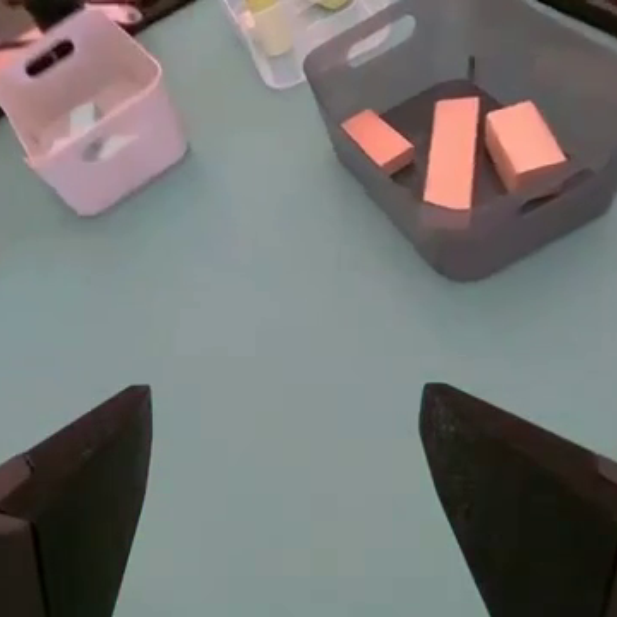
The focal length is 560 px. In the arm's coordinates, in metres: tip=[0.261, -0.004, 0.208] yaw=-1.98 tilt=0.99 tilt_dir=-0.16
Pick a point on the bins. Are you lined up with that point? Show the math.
Bins: pixel (472, 237)
Where the gripper would land if lowered straight down: (405, 571)
Gap right in the picture ≈ 0.068 m
Gap up in the picture ≈ 0.156 m
Picture right, in the arm's axes = (cos(yaw), sin(yaw)) = (cos(-1.98), sin(-1.98)) = (-0.398, -0.917)
Picture up, in the arm's axes = (-sin(yaw), cos(yaw)) = (0.917, -0.398)
Move = gap right · picture right + gap up · picture up = 0.068 · (-0.398, -0.917) + 0.156 · (0.917, -0.398) = (0.116, -0.124) m
Target = tip + move = (0.261, -0.004) + (0.116, -0.124) = (0.377, -0.128) m
Length of the move = √(0.116² + (-0.124)²) = 0.170 m
Lined up (within 0.02 m)? 0.170 ≥ 0.02, so no
